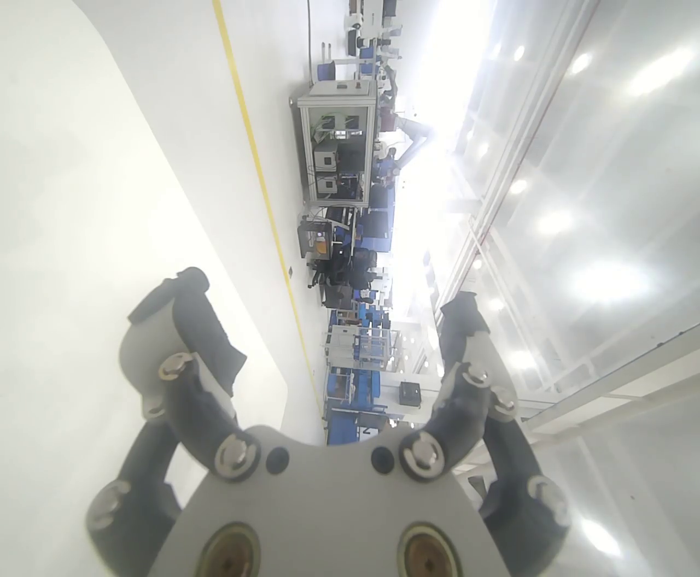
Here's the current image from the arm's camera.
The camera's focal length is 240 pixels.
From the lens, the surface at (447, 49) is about 525.3 centimetres away.
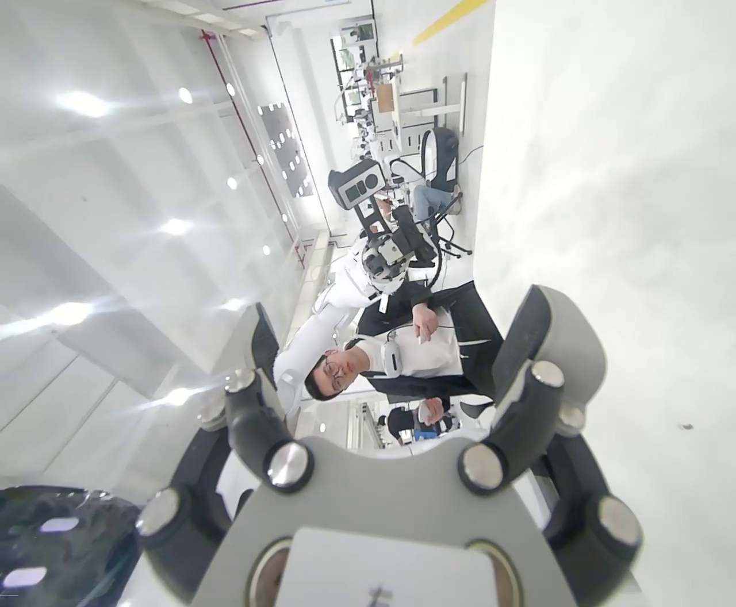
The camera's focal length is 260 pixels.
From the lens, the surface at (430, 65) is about 314.1 centimetres away.
